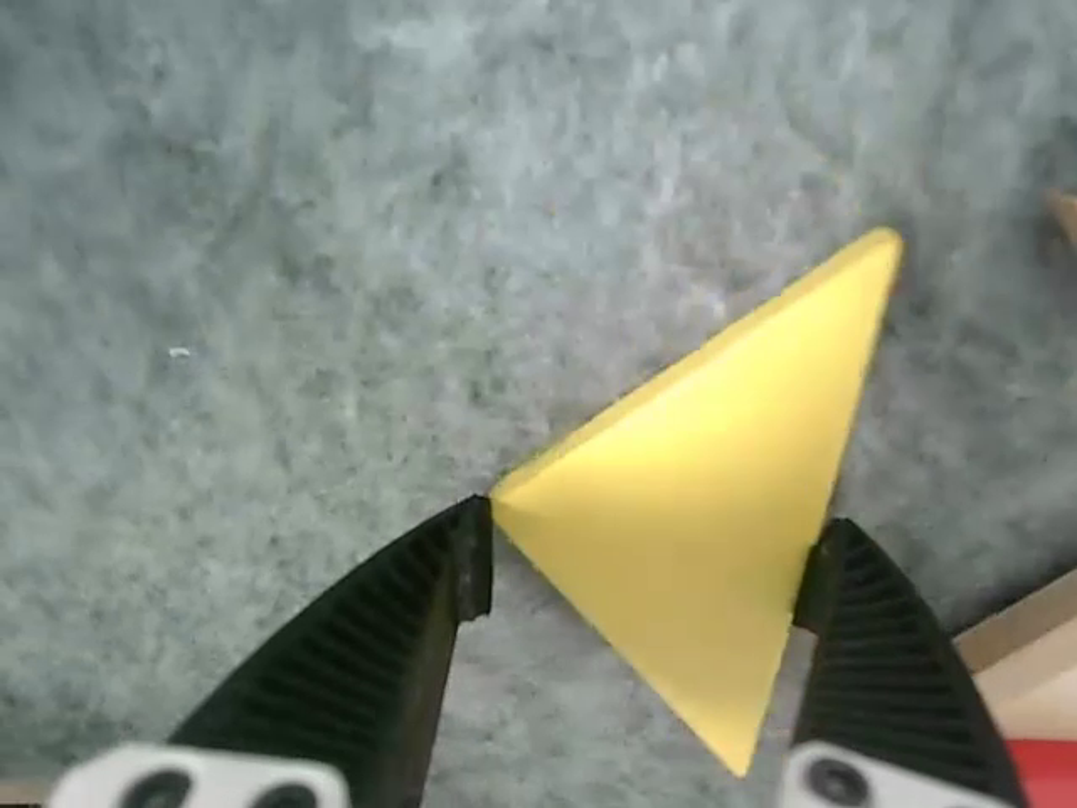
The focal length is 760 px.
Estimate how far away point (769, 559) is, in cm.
11.8
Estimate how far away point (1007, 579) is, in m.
0.131
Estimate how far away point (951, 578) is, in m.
0.131
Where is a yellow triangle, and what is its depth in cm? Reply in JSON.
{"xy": [670, 517], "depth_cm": 11.5}
